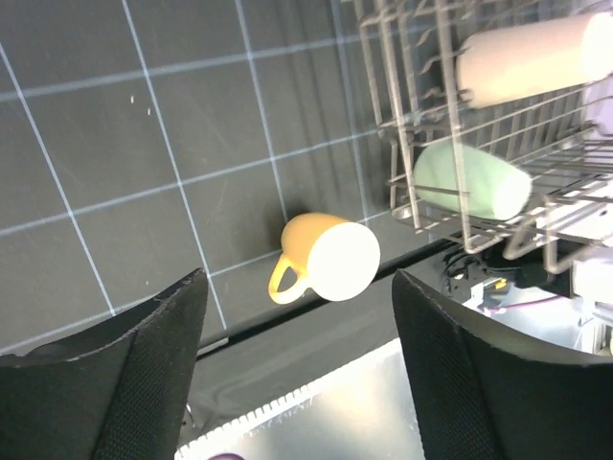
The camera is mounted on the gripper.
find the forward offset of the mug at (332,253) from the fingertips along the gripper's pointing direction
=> 13.7 centimeters
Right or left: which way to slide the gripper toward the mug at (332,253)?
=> Right
